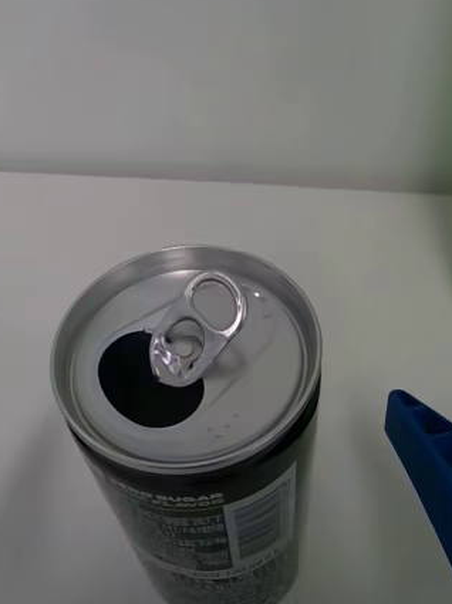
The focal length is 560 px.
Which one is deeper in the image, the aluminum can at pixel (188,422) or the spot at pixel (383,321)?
The spot at pixel (383,321)
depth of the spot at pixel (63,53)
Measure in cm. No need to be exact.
28 cm
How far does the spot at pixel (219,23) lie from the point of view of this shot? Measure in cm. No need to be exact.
25 cm
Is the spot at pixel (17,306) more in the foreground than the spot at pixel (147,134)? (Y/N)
Y
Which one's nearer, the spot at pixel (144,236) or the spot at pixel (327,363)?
The spot at pixel (327,363)
